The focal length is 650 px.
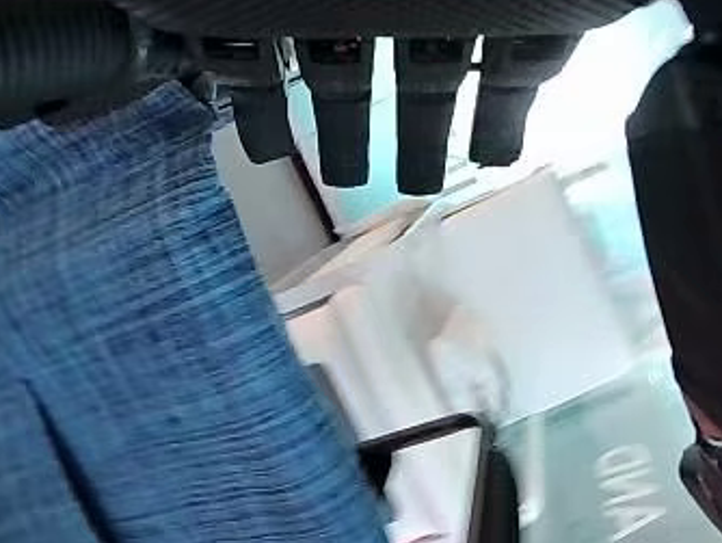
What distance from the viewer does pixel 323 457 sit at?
18.9 cm

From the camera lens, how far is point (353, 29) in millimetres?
73

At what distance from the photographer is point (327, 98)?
11.9 cm

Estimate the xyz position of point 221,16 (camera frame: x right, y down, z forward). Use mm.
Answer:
(-15, -27, 69)

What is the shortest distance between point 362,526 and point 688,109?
0.550ft

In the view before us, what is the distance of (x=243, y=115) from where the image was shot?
13.3 centimetres

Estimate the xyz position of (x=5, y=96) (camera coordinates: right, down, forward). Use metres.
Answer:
(-0.056, -0.028, 0.105)

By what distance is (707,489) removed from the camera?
0.091 metres

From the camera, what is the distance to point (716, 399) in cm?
7.9

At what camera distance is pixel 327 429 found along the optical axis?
19.0cm

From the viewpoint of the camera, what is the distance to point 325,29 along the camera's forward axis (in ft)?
0.239

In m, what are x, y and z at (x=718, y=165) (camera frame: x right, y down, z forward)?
(0.034, -0.010, 0.060)

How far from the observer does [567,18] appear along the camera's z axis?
67 millimetres
